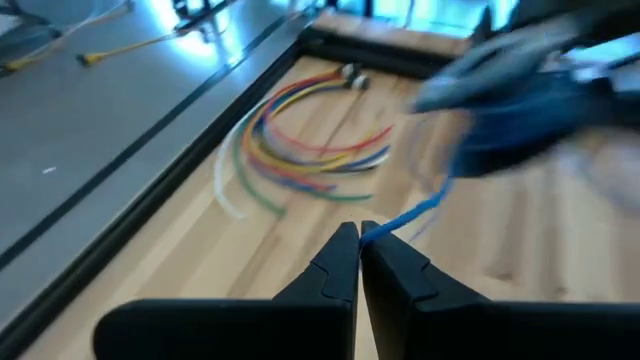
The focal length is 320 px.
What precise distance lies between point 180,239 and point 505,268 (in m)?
0.355

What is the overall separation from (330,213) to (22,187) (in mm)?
1871

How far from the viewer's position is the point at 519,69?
0.136 m

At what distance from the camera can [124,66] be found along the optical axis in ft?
7.421

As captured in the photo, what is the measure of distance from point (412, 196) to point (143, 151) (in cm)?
169.2

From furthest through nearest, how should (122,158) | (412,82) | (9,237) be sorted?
(122,158) → (9,237) → (412,82)

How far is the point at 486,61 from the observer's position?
14.7 centimetres

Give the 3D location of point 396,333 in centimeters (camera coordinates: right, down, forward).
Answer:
(1.5, 3.0, 6.5)

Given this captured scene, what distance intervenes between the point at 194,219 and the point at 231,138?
0.138 m

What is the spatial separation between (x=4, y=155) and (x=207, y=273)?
208.1cm

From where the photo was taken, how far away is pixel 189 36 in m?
2.525

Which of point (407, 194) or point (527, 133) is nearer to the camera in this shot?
point (527, 133)

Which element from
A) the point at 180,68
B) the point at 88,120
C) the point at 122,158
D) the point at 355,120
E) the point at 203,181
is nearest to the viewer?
the point at 203,181

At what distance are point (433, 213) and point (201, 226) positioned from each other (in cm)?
27.2

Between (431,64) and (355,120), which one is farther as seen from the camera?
(431,64)

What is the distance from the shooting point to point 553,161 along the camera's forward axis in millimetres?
416

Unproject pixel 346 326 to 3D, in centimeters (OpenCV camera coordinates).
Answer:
(0.3, 1.6, 3.5)

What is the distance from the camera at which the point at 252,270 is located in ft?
1.129

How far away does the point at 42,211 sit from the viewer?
1.450 metres

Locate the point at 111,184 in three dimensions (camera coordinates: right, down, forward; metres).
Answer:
(-1.024, 0.007, 1.555)

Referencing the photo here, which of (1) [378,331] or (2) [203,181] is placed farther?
(2) [203,181]

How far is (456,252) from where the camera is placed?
344mm

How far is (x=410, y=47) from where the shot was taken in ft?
1.911
